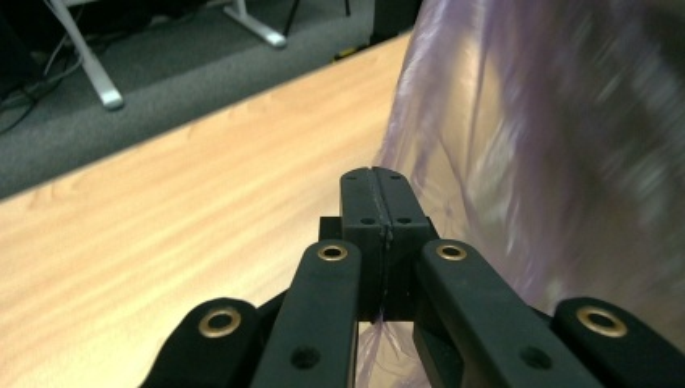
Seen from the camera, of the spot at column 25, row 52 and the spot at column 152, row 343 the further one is the spot at column 25, row 52.
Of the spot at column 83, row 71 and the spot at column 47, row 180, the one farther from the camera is the spot at column 83, row 71.
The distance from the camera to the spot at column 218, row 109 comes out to 53 inches.
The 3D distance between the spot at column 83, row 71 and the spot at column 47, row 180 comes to 25 inches.
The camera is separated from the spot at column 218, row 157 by 11 inches.
